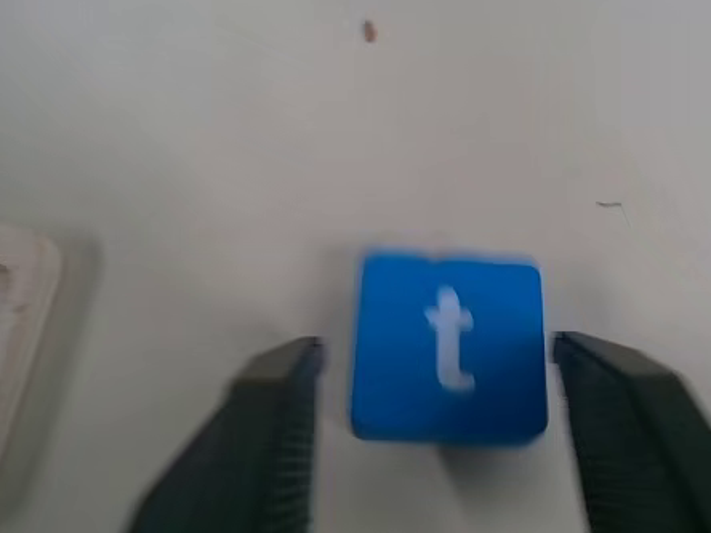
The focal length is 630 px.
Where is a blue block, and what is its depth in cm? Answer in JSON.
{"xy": [450, 357], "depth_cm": 11.1}
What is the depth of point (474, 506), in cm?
11.2
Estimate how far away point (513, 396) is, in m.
0.108
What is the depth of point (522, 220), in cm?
13.6
